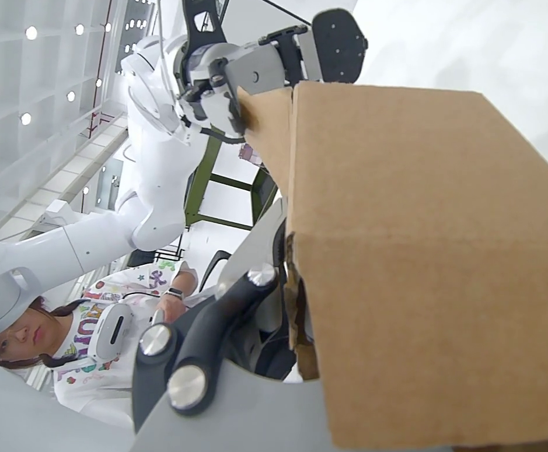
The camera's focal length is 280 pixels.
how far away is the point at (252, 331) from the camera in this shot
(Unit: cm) Roughly 8.2 cm.
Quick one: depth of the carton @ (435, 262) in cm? Roughly 5.7 cm.
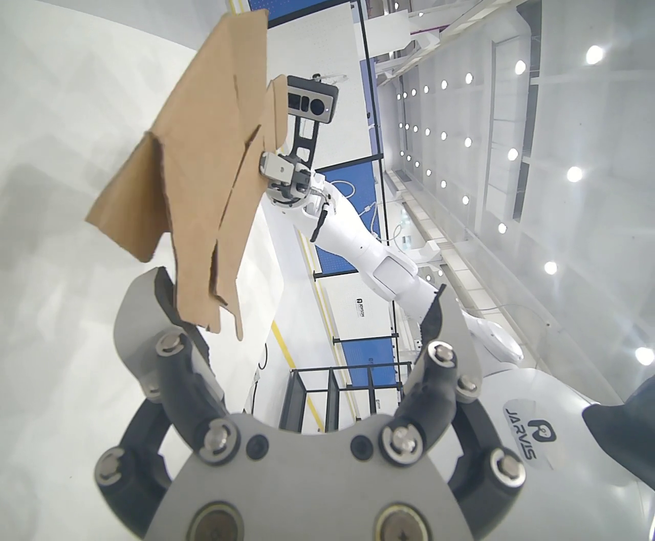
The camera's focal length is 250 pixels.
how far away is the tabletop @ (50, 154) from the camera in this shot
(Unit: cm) Roughly 19.3 cm.
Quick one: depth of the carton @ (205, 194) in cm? Roughly 12.5 cm.
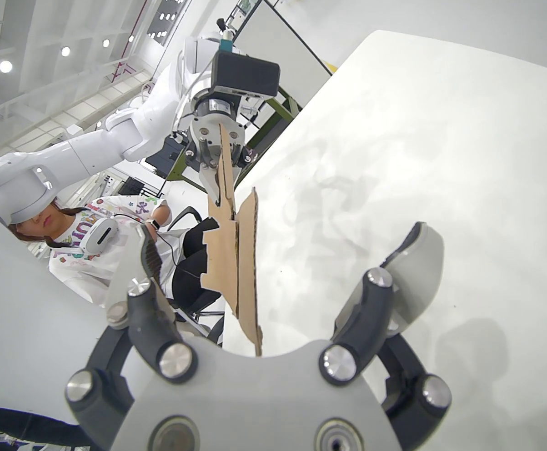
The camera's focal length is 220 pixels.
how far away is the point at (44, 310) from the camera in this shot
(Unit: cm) Roughly 34.4 cm.
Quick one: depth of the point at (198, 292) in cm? Roughly 87.6 cm.
